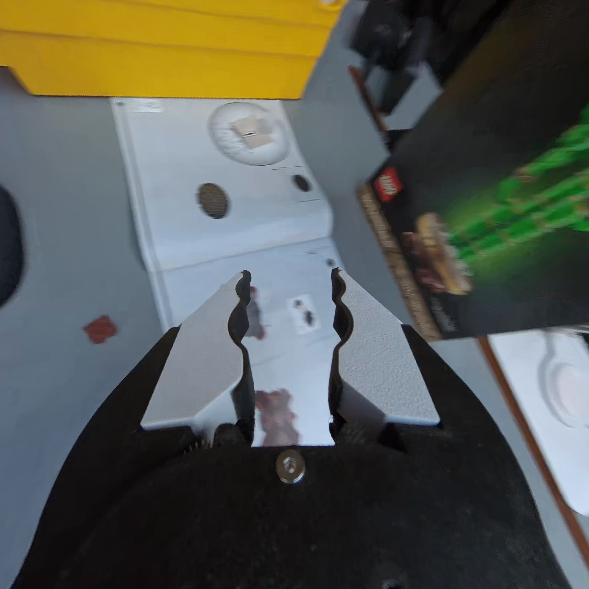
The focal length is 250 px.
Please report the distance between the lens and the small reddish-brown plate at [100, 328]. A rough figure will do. Estimated at 7 in.
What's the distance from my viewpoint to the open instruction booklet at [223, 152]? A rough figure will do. 10 in, roughly.
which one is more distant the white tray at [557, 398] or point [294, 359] The white tray at [557, 398] is the farther one.
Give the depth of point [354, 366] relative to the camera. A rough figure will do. I'd say 3 in.
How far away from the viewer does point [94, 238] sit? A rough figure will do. Roughly 8 in.
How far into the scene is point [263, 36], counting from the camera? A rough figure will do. The camera is 9 in from point [263, 36].
